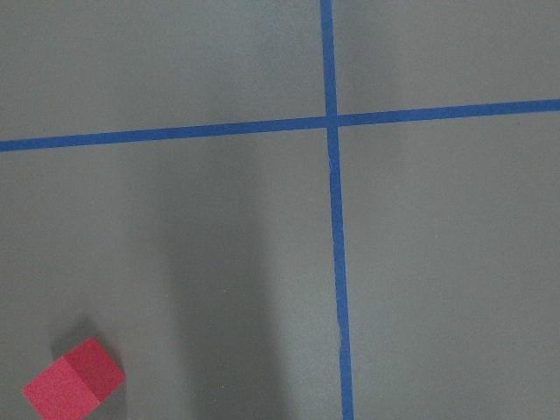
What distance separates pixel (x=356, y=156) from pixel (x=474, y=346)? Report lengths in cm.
20.2 cm

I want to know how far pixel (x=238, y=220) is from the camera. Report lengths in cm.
37.2 cm

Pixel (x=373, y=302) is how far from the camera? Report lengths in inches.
14.5 in

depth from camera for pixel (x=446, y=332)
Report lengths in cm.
36.5 cm

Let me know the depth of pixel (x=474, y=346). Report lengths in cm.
36.3 cm

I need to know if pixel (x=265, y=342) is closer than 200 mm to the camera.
no

